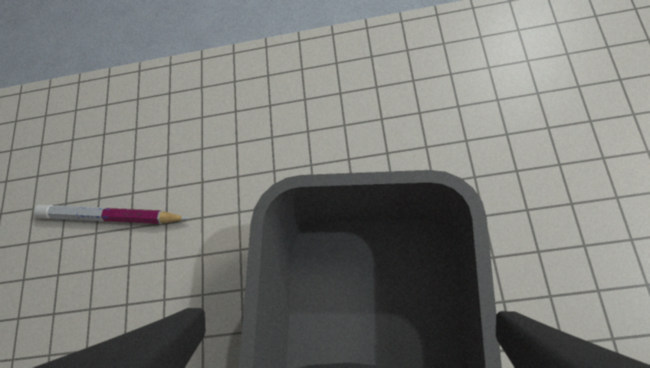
Who's closer to the camera, the spot at 647,210 or the pencil at 106,214?
A. the pencil at 106,214 B. the spot at 647,210
B.
What's the camera depth reading for the bin at 369,274?
A. 49 centimeters B. 28 centimeters
B.
How far is the pencil at 106,214 to the bin at 369,274?
A. 18 centimeters B. 6 centimeters C. 30 centimeters D. 11 centimeters
A.
Give me the direct distance from the spot at 647,210 to the spot at 229,218.
A. 53 centimeters B. 25 centimeters C. 36 centimeters
B.
Quick check: how far is the spot at 116,277 from the spot at 191,79?
A. 15 centimeters B. 30 centimeters
A.
What's the depth of the spot at 229,218 in this frame?
A. 20 centimeters B. 31 centimeters
B.
Who's farther from the camera here, the spot at 116,277 or the spot at 83,99?
A. the spot at 83,99 B. the spot at 116,277
A.
Estimate the real-world distance between the spot at 375,50 and the spot at 83,99.
A. 22 centimeters B. 15 centimeters
A.
